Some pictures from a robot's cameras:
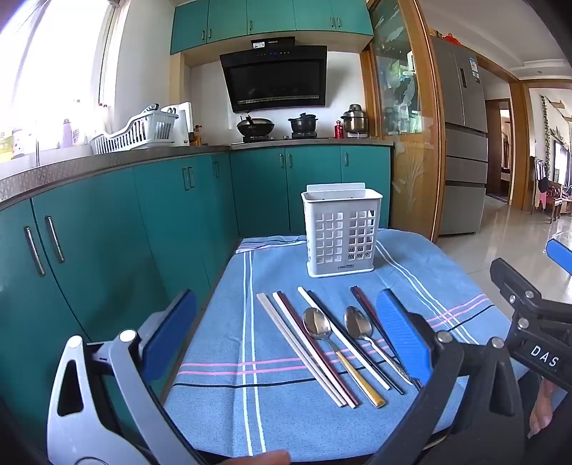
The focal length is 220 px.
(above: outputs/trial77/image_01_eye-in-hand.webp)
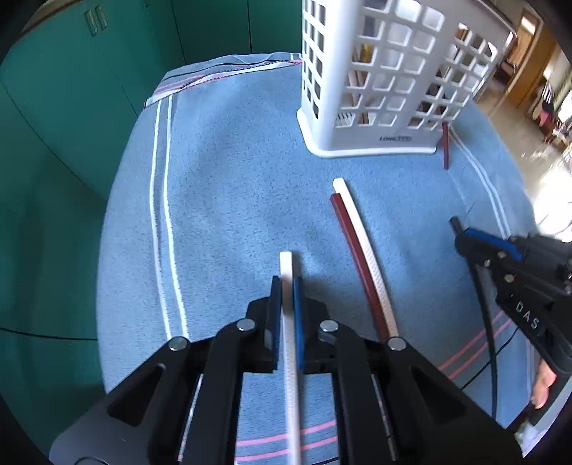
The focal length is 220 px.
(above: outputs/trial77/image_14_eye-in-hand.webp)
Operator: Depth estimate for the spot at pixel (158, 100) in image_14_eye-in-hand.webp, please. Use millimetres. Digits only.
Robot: 192
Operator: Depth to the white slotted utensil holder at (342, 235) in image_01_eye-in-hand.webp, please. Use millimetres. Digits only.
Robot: 395
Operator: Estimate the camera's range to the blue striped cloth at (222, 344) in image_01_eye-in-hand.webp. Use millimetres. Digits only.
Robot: 275
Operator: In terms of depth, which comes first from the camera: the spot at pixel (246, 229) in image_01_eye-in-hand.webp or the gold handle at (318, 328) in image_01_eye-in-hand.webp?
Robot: gold handle at (318, 328) in image_01_eye-in-hand.webp
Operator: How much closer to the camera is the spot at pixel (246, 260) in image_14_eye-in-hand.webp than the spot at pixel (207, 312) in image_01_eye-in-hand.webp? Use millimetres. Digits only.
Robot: 206
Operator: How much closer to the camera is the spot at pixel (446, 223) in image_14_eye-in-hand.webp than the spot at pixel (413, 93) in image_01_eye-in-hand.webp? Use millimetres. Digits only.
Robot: 939
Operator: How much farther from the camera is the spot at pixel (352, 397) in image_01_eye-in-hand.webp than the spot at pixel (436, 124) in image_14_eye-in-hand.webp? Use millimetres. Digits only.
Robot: 43
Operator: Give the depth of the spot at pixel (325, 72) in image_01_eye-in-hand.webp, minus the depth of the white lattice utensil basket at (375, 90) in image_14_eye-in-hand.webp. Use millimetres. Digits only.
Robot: 1468
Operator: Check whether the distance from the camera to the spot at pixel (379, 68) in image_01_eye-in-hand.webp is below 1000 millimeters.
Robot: No
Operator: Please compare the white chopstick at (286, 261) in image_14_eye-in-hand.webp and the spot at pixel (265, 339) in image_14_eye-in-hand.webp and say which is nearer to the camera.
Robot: spot at pixel (265, 339) in image_14_eye-in-hand.webp
